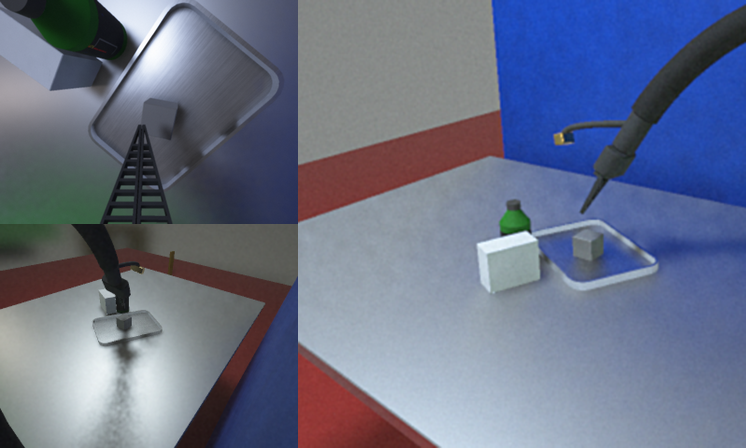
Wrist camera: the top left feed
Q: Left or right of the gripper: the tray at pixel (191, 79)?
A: Right
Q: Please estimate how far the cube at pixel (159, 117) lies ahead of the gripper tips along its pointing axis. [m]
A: 0.040 m
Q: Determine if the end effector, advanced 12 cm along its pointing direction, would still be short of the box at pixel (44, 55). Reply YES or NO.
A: NO
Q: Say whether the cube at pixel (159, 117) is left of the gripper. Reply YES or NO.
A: NO
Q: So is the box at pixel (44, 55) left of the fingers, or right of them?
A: Left
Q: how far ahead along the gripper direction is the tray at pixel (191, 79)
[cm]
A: 9.8 cm
